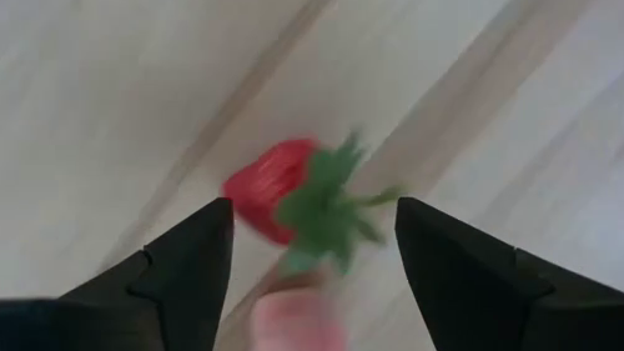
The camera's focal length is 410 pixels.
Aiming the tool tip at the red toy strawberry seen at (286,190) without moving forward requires 0.3 inches to the left and 0.0 inches up.
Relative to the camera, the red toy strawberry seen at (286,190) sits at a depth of 4.9 inches.
